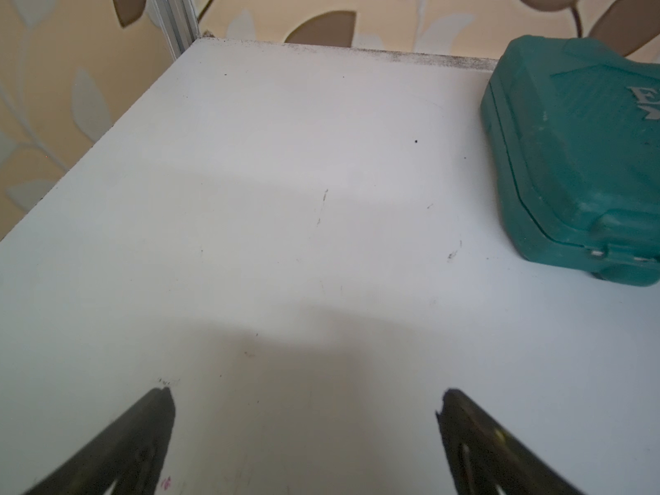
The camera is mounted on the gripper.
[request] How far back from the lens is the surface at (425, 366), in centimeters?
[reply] Around 15.2 centimeters.
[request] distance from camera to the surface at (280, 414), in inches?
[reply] I'd estimate 5.4 inches.
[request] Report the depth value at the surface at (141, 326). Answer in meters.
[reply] The camera is 0.156 meters from the surface at (141, 326).
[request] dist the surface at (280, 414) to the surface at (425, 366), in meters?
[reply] About 0.079 meters, straight-line.
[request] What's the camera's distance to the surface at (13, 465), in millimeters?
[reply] It's about 118 millimeters away.
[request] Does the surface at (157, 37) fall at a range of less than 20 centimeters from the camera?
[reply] No.
